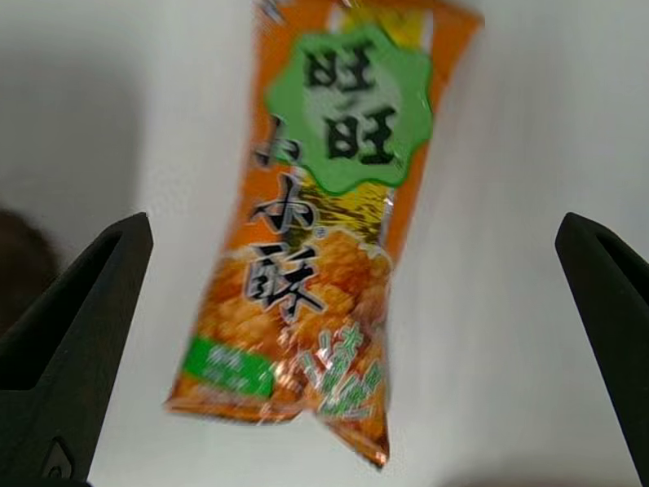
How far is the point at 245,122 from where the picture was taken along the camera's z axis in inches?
12.59

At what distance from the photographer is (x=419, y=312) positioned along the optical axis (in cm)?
31.7

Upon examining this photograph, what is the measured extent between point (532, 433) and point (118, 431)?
24.7cm

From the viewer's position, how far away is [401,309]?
1.041 feet

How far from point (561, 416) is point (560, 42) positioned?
22.3 centimetres

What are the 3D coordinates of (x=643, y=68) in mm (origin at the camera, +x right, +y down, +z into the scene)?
(191, -105, 323)

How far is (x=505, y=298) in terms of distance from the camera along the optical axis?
31.5cm

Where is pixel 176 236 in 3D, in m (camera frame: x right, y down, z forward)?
(-0.091, -0.004, 0.321)

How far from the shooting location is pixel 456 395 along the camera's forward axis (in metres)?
0.31

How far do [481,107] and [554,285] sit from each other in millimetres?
116

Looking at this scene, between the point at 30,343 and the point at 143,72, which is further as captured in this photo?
the point at 143,72

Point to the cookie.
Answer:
(344, 110)

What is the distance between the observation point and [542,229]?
12.50 inches

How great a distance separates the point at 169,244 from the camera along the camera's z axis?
322 millimetres

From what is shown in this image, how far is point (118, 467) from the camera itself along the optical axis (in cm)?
31.6

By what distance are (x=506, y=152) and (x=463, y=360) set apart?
0.416 ft
